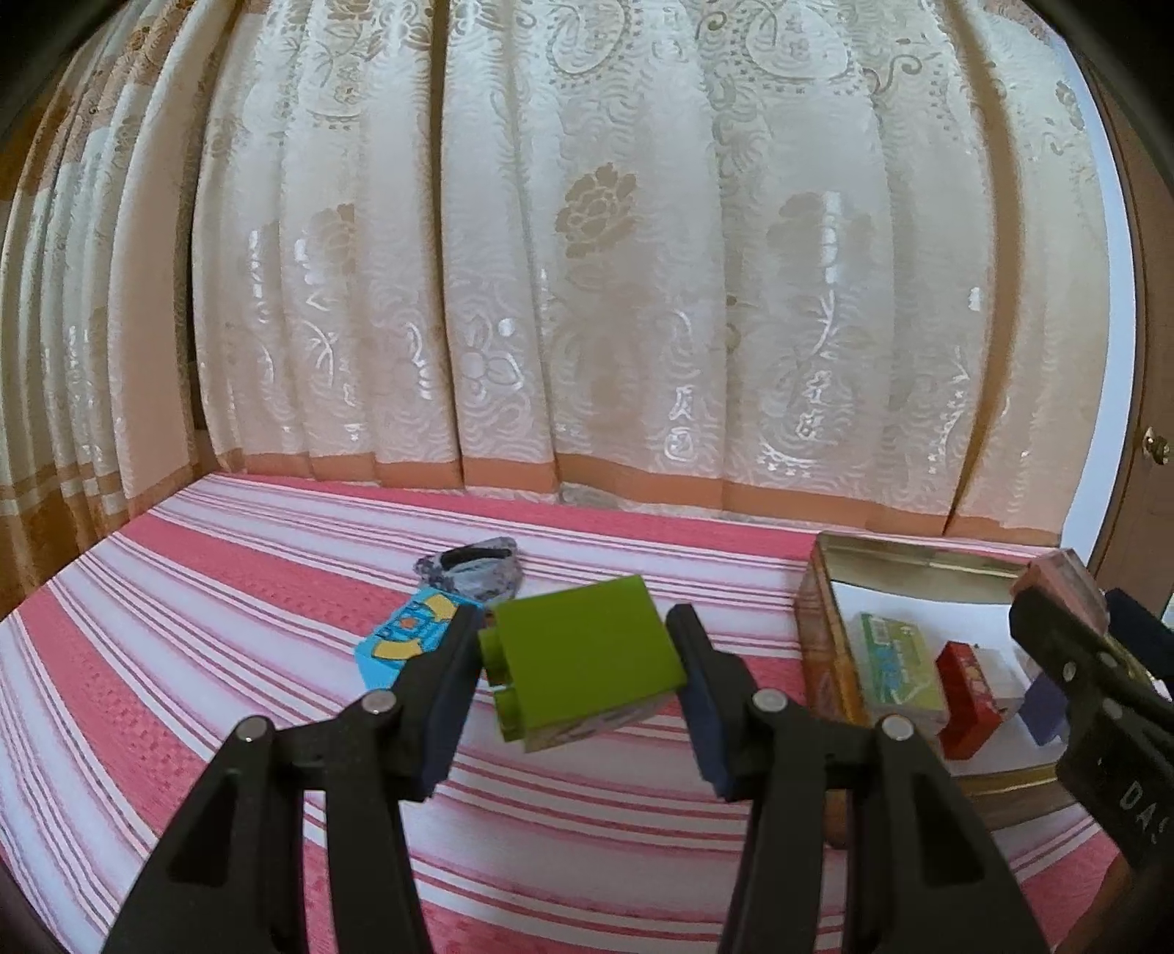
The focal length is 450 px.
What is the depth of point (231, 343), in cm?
38.1
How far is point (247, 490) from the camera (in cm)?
42.2
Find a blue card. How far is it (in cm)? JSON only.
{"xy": [407, 635], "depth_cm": 20.1}
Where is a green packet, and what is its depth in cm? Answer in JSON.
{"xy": [899, 661], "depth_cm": 17.5}
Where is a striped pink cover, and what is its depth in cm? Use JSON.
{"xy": [220, 588], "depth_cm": 26.0}
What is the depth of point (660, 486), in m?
0.400
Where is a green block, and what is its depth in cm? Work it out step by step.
Position in the image: (587, 646)
Opposite edges: (502, 682), (667, 632)
Span in pixels = √((667 - 502)² + (682 - 632)²) = 172 px
Real span ≈ 3.9 cm
Distance from the camera = focal length · real span / span in pixels = 450 · 3.9 / 172 = 10.2 cm
